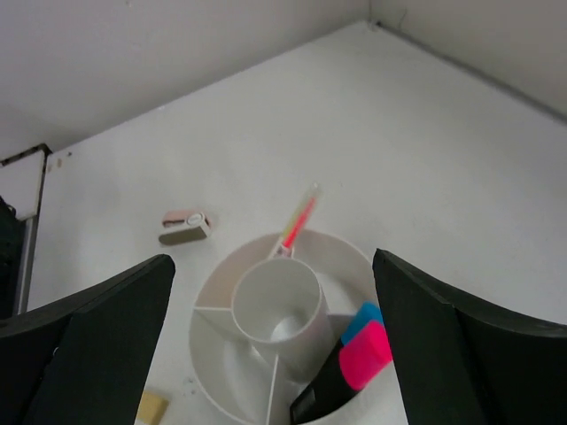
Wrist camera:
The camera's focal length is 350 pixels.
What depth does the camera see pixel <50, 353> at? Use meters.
About 0.073 m
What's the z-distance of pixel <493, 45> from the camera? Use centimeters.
About 48.9 cm
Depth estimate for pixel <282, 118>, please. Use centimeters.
About 56.1 cm
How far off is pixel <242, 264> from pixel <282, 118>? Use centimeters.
About 32.8 cm
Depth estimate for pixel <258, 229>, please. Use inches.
About 16.7 in
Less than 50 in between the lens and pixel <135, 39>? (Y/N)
Y
